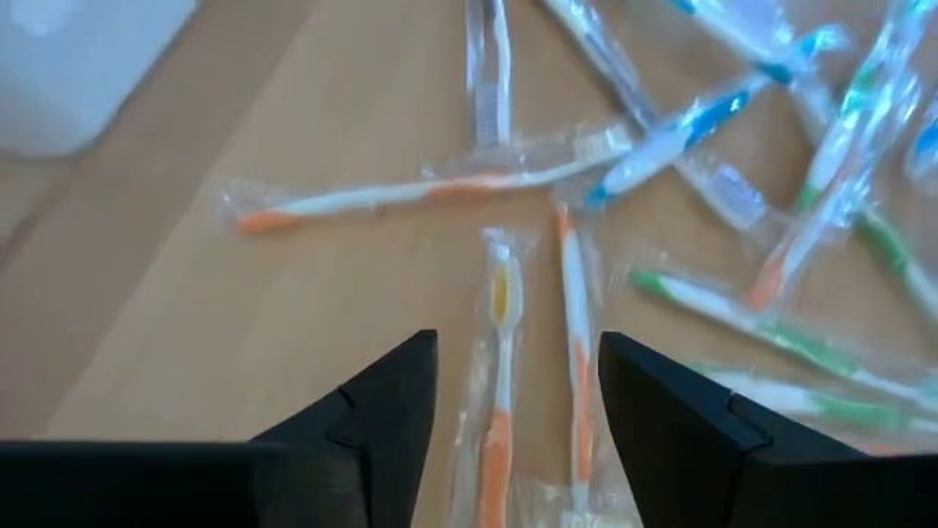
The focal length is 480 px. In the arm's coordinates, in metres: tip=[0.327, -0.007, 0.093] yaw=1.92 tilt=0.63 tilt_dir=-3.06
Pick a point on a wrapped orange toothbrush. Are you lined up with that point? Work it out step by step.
Wrapped orange toothbrush: pixel (506, 352)
Going straight down, the gripper lands at: (455, 370)
Error right in the image ≈ 0.022 m
Error up in the image ≈ 0.007 m
Image right, in the arm's axes = (cos(yaw), sin(yaw)) = (cos(1.92), sin(1.92)) = (-0.342, 0.940)
Image up, in the arm's axes = (-sin(yaw), cos(yaw)) = (-0.940, -0.342)
Move = error right * image right + error up * image up = 0.022 * (-0.342, 0.940) + 0.007 * (-0.940, -0.342) = (-0.014, 0.018) m
Target = tip + move = (0.327, -0.007) + (-0.014, 0.018) = (0.313, 0.011) m
Length of the move = sqrt((-0.014)^2 + 0.018^2) = 0.023 m
Lined up (within 0.02 m)? 0.023 >= 0.02, so no
